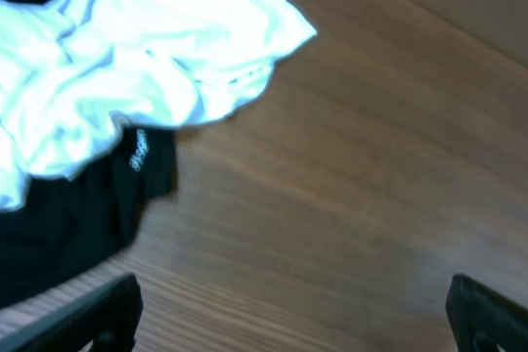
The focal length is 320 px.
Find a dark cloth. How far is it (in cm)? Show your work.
Pixel: (49, 240)
Edge pixels: (55, 180), (99, 262)
Apparent span = sqrt((99 - 55)**2 + (262 - 180)**2) = 93 px
Real span ~ 8.8 cm
Depth = focal length * real span / apparent span = 320 * 8.8 / 93 = 30.3 cm
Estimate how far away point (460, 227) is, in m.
0.427
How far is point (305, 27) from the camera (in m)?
0.430
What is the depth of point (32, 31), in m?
0.297
